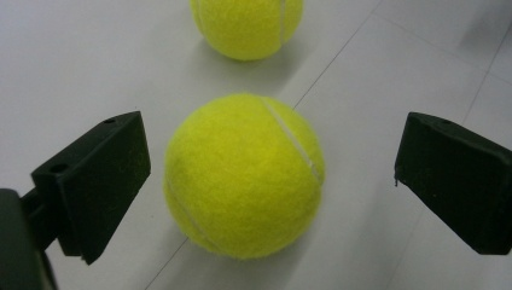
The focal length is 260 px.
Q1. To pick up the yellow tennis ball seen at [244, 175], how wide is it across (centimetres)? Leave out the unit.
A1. 5.7

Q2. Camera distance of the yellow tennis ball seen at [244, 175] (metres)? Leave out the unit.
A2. 0.080

